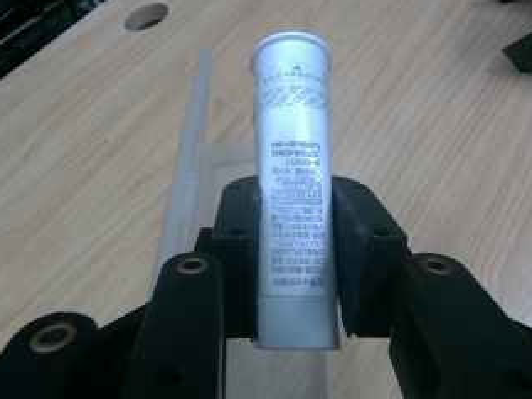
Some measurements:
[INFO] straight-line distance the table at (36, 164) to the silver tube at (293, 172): 26.6 cm
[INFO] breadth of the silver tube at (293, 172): 1.9 cm
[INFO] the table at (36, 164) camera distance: 28.8 cm
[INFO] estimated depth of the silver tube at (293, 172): 9.9 cm
